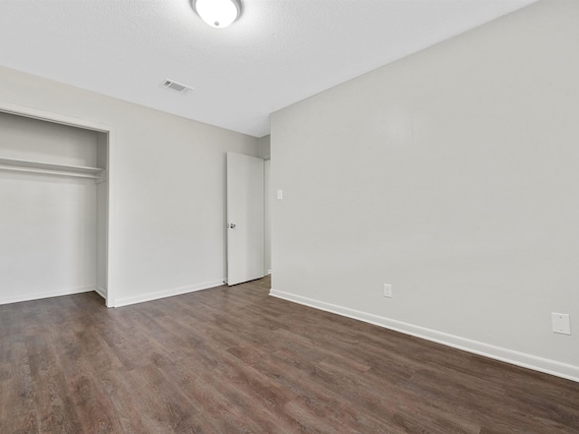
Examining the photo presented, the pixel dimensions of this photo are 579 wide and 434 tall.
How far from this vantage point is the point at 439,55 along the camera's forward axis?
236cm

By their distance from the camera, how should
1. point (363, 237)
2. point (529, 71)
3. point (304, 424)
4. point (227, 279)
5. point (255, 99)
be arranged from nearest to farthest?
point (304, 424) < point (529, 71) < point (363, 237) < point (255, 99) < point (227, 279)

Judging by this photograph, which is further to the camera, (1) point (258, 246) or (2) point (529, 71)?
(1) point (258, 246)

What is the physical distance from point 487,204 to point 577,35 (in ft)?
3.90

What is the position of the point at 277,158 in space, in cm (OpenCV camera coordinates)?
(-17, -83, 379)

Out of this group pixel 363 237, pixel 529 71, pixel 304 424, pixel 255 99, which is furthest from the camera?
pixel 255 99

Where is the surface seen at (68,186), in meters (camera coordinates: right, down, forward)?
(-3.11, -0.43, 3.76)

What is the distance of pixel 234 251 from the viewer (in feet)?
14.4

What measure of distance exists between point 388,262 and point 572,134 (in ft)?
5.20

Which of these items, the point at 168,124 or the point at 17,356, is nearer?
the point at 17,356

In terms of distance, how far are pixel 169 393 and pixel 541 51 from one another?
3.35 meters

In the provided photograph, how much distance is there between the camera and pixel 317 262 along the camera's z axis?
327 centimetres

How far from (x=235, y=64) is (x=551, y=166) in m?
2.71

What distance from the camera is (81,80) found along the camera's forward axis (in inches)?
115

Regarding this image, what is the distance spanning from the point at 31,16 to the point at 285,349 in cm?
323

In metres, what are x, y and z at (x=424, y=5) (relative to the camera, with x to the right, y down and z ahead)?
(0.97, -1.52, 1.95)

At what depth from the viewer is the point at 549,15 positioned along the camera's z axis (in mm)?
1867

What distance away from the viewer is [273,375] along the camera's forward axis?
1.84 metres

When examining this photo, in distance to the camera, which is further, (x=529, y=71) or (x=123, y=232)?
(x=123, y=232)

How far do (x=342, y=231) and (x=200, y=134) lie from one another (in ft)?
8.87

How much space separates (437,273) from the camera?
92.4 inches

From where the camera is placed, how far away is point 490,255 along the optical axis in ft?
6.83

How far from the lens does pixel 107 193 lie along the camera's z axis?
335 cm
